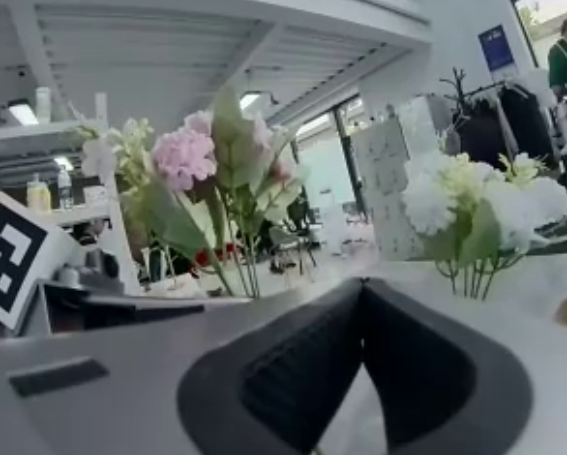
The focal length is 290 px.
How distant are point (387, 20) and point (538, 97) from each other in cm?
184.7

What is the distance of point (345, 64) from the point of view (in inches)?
155.04

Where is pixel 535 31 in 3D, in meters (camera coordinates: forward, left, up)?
(1.952, -2.717, 2.021)

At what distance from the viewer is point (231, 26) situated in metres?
2.571

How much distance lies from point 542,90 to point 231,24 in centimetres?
325.7

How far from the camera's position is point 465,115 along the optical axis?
225.1 cm

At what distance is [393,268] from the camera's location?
0.951 m

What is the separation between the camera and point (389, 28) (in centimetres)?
250.3

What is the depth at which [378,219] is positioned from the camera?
4.044 m

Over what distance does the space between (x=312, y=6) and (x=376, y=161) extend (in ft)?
7.217

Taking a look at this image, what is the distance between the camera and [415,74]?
318.7cm

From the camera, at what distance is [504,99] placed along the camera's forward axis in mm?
2173

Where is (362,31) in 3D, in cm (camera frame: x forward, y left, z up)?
(250.7, -75.1, 200.0)

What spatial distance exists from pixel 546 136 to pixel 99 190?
11.565 ft

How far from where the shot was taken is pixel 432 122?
279.2 centimetres

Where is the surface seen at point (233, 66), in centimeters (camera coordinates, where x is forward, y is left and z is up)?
(320.0, 67.9, 184.0)

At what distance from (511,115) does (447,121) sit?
830 mm
